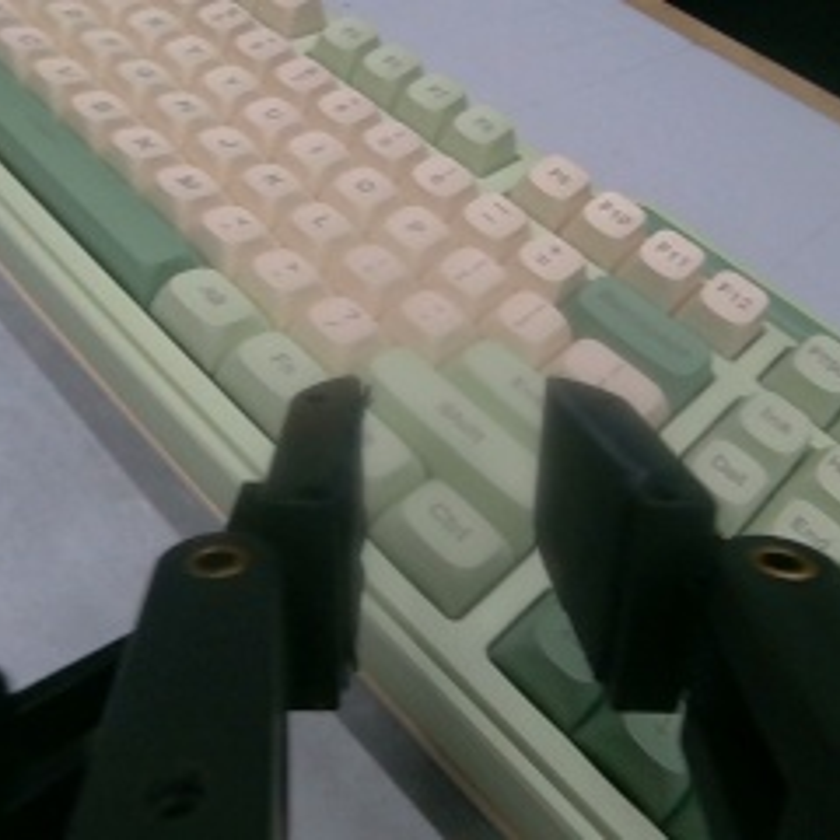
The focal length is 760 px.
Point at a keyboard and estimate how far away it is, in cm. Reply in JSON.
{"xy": [264, 211], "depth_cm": 18.7}
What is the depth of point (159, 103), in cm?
20.3
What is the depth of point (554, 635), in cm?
12.8
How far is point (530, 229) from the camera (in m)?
0.204
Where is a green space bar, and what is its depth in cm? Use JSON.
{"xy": [110, 218], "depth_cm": 17.2}
